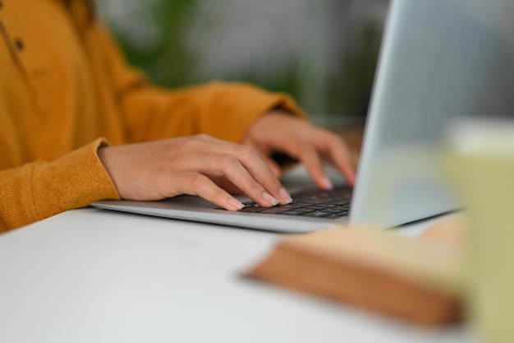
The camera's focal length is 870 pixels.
range to the laptop keyboard @ (311,204) = 741 mm
